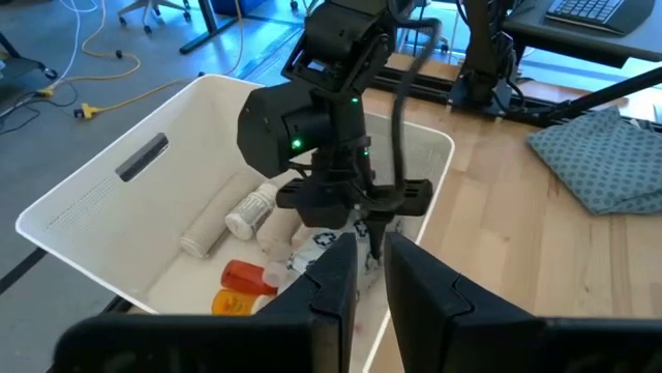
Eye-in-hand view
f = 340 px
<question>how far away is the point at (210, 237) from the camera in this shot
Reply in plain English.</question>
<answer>About 21 inches from the camera.</answer>
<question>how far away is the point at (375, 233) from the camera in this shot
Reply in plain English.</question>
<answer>About 15 inches from the camera.</answer>
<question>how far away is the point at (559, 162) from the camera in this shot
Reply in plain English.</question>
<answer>About 24 inches from the camera.</answer>
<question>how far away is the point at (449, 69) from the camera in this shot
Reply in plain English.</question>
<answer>About 34 inches from the camera.</answer>
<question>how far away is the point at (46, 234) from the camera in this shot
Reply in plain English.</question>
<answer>About 14 inches from the camera.</answer>
